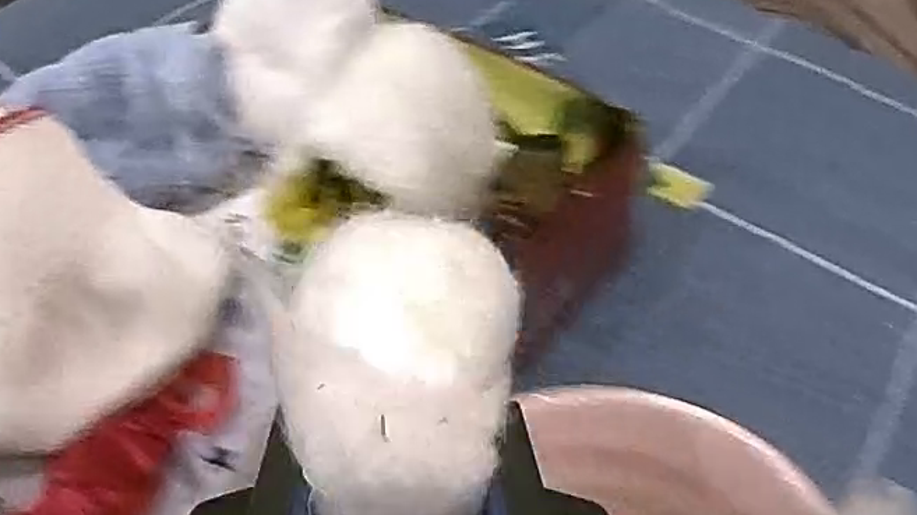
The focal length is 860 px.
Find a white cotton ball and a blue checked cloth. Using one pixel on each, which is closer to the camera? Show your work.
White cotton ball: at (391, 345), depth ≈ 10.3 cm
Blue checked cloth: at (903, 289), depth ≈ 28.5 cm
Comparison: 10.3 < 28.5
Closer: white cotton ball
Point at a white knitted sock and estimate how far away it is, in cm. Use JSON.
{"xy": [57, 302], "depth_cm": 20.7}
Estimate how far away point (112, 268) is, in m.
0.22
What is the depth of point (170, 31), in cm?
28.4
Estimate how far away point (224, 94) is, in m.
0.29
